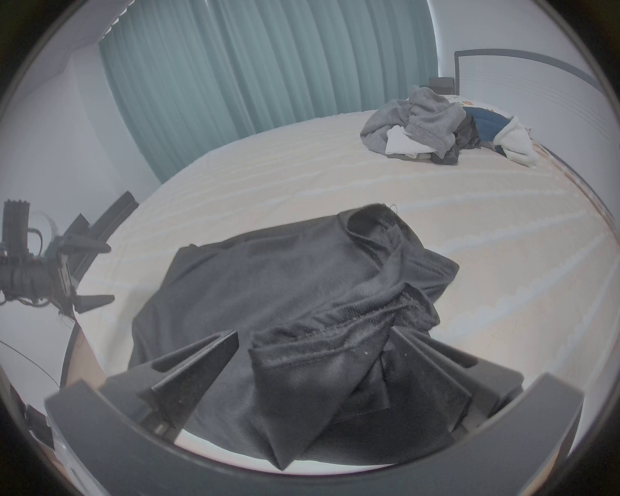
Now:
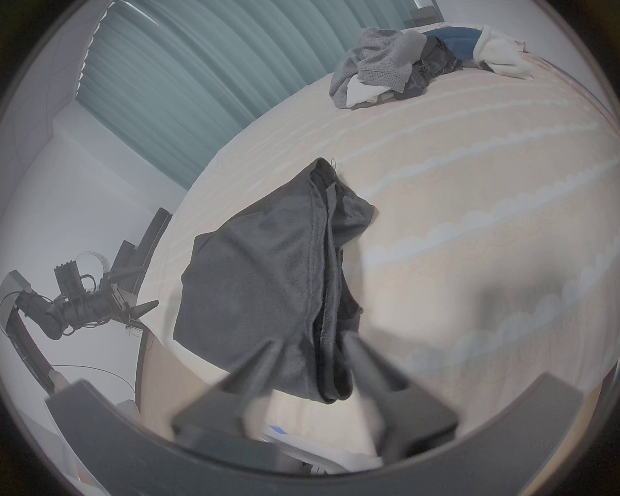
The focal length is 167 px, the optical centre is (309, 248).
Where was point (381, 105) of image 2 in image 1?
[419, 162]
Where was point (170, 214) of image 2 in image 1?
[137, 202]
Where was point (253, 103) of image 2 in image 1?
[257, 117]
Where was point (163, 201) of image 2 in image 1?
[133, 185]
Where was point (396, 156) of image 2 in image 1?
[454, 222]
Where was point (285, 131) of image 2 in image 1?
[306, 154]
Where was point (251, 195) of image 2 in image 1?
[267, 212]
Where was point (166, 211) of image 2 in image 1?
[132, 197]
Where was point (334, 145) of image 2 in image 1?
[380, 188]
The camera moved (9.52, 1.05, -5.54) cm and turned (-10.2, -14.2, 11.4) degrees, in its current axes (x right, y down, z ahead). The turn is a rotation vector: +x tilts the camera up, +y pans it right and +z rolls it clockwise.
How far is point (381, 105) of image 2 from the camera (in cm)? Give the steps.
In image 1: (419, 162)
Lens distortion: too large to triangulate
Depth ≈ 22.8 cm
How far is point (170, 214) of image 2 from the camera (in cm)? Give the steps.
In image 1: (137, 202)
Lens distortion: too large to triangulate
Depth ≈ 191.2 cm
